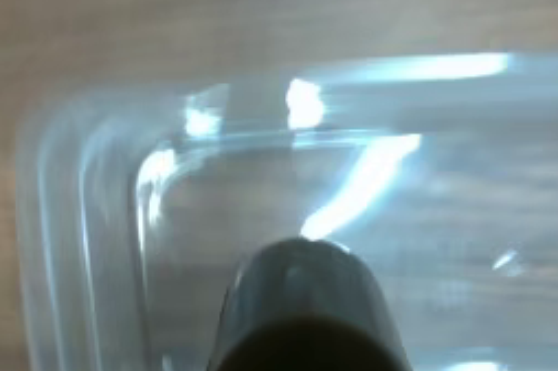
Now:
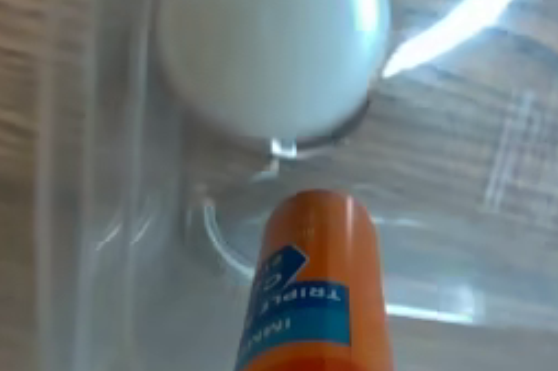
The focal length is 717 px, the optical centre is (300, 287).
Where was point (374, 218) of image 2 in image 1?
hidden
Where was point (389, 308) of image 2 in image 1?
out of view
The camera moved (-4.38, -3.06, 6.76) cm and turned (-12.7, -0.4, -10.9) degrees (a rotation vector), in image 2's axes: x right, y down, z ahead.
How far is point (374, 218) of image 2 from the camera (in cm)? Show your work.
Match in image 1: hidden, so can't triangulate
Depth by eye ≈ 21.9 cm
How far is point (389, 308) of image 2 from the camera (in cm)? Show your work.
Match in image 1: out of view, so can't triangulate
Depth by eye ≈ 23.1 cm
